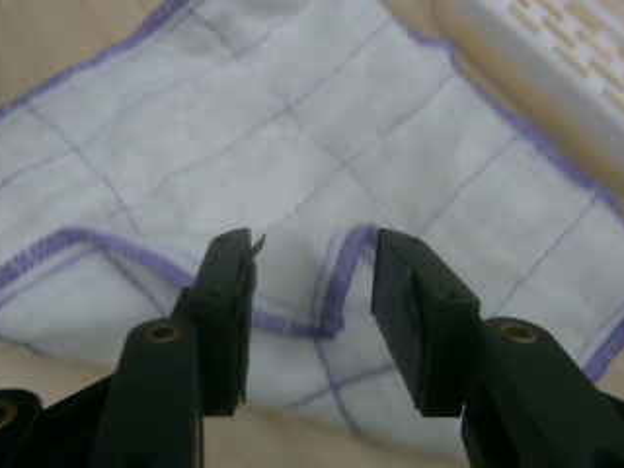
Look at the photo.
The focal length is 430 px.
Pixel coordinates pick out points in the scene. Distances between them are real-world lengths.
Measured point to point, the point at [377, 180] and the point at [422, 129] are 4 centimetres apart.
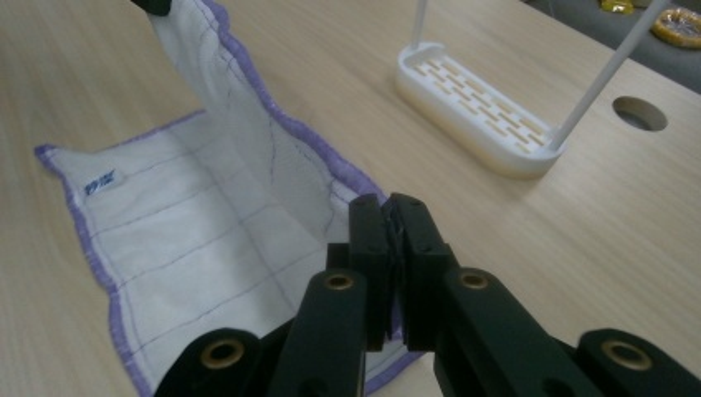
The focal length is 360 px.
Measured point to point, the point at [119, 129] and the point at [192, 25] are 13 centimetres apart.
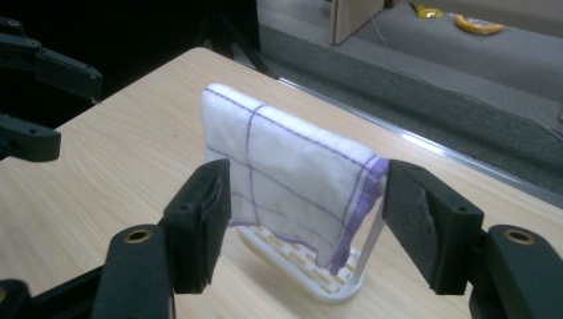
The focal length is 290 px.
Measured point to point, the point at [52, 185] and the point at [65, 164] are 4 centimetres apart.
